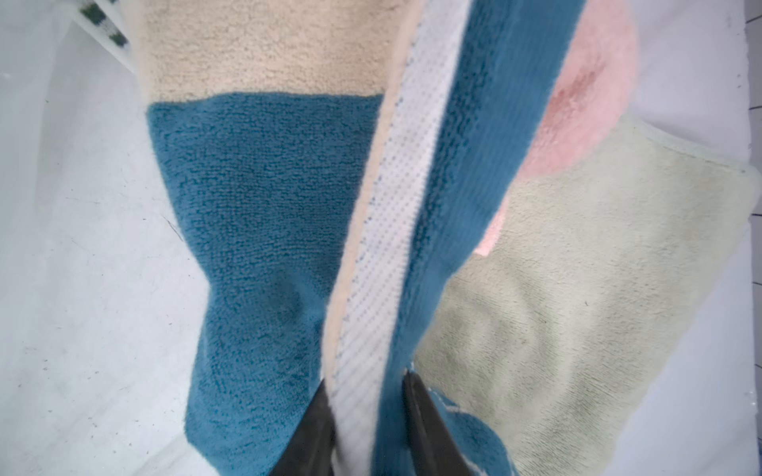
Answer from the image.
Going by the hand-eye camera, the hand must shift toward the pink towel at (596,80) up.
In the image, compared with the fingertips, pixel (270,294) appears higher.
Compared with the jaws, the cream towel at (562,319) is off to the right.
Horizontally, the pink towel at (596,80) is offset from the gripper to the right.
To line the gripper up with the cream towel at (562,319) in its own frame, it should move 122 mm right and 34 mm down.
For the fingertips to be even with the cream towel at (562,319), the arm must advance 72 mm.
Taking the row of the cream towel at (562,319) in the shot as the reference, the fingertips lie below it.
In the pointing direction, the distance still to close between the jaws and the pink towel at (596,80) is 56 mm.
